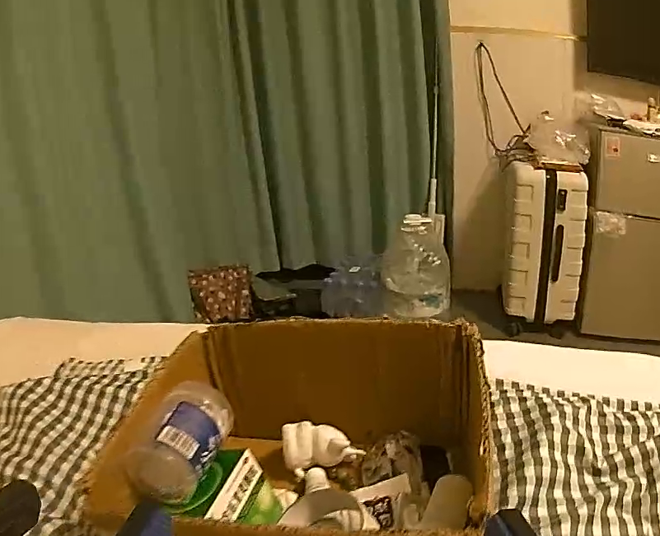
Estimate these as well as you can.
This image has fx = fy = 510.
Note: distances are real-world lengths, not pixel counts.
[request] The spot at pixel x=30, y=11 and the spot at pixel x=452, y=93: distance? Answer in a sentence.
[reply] The spot at pixel x=452, y=93 lies at a distance from the spot at pixel x=30, y=11 of about 156 cm.
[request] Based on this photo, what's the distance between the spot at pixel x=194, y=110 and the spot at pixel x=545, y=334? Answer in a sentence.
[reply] Measured in 3D, the distance from the spot at pixel x=194, y=110 to the spot at pixel x=545, y=334 is 158 cm.
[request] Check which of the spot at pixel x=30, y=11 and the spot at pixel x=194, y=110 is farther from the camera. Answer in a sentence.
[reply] Between the spot at pixel x=30, y=11 and the spot at pixel x=194, y=110, the one lying at greater depth is the spot at pixel x=194, y=110.
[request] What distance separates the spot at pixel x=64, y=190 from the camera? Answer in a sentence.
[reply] Relative to the camera, the spot at pixel x=64, y=190 sits at a depth of 121 cm.
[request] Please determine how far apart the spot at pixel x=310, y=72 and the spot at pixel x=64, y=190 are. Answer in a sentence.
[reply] The distance from the spot at pixel x=310, y=72 to the spot at pixel x=64, y=190 is 126 cm.
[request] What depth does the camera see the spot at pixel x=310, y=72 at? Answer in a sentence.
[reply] From where the picture was taken, the spot at pixel x=310, y=72 is about 212 cm away.
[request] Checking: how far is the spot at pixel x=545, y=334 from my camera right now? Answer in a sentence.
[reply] The scene depth at the spot at pixel x=545, y=334 is 179 cm.
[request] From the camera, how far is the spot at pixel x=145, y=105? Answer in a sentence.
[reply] The estimated depth of the spot at pixel x=145, y=105 from the camera is 150 cm.
